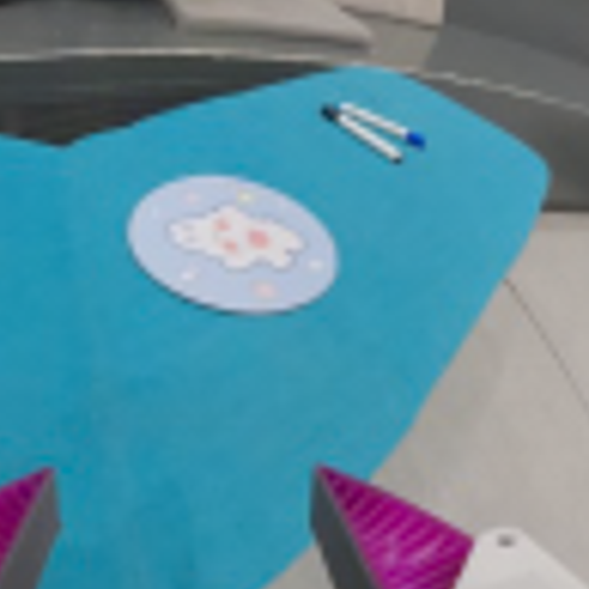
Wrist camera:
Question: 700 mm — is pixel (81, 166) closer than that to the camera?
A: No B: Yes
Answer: B

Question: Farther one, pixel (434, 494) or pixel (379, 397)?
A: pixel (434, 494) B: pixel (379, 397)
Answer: A

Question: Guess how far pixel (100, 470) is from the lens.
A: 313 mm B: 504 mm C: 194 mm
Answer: A

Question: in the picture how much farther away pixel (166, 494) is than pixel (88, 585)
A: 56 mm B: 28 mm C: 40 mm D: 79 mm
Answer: A

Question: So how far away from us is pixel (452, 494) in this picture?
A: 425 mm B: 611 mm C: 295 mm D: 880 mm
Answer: D

